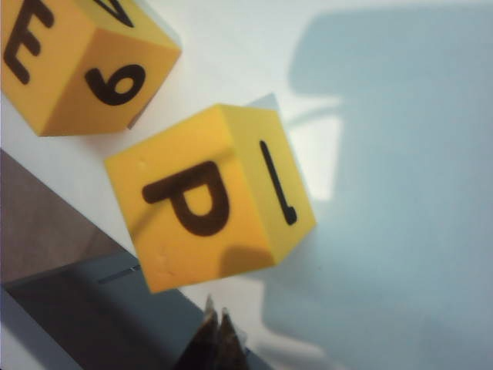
Input: how wide the block @ (209, 192) is in inches? Tell me briefly.
Output: Around 2.6 inches, I'd say.
